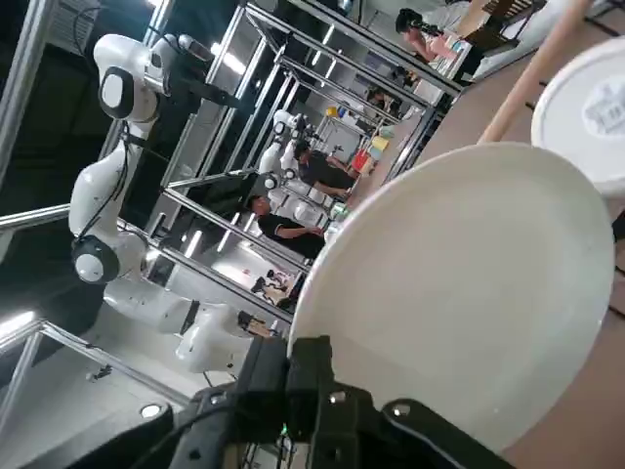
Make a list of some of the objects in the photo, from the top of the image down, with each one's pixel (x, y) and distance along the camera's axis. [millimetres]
1. metal frame: [391, 52], 1452 mm
2. metal frame: [28, 53], 1010 mm
3. wooden stick: [521, 93], 272 mm
4. white round lid: [579, 116], 222 mm
5. metal frame: [418, 133], 2056 mm
6. metal frame: [187, 184], 2563 mm
7. metal frame: [174, 195], 2316 mm
8. metal frame: [29, 219], 1328 mm
9. metal frame: [33, 332], 1806 mm

